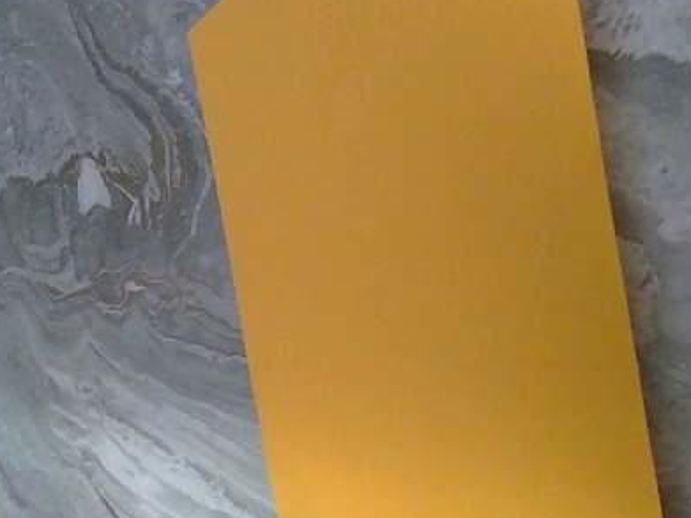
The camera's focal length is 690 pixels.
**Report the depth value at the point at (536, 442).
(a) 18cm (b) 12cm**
(b)

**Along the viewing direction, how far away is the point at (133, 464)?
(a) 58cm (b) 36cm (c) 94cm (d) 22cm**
(d)

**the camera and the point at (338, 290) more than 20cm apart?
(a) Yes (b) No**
(b)

